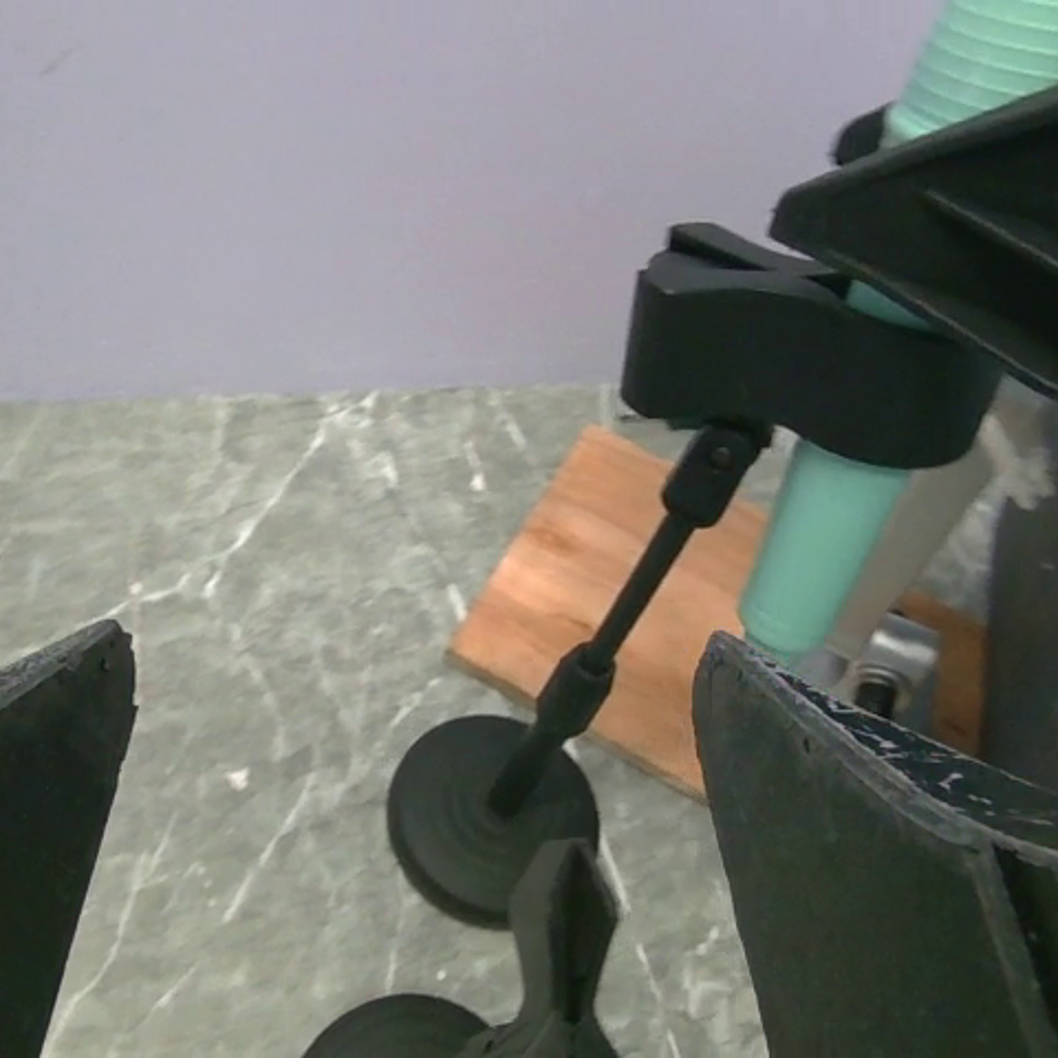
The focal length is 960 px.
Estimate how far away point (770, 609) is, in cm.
29.6
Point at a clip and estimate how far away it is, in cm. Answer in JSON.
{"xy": [799, 364], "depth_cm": 25.0}
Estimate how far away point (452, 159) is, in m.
0.552
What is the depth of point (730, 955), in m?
0.472
